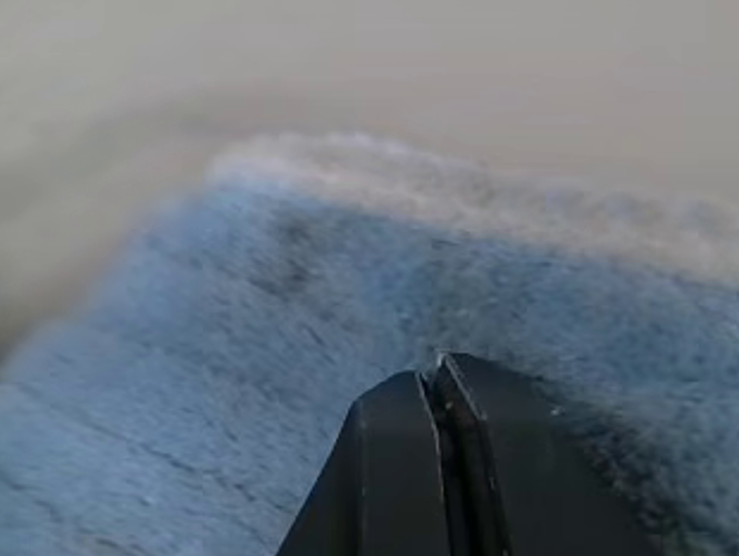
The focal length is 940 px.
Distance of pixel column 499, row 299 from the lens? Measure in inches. 4.1 inches
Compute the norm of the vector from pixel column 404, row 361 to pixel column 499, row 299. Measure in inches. 0.5 inches
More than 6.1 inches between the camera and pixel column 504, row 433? nope
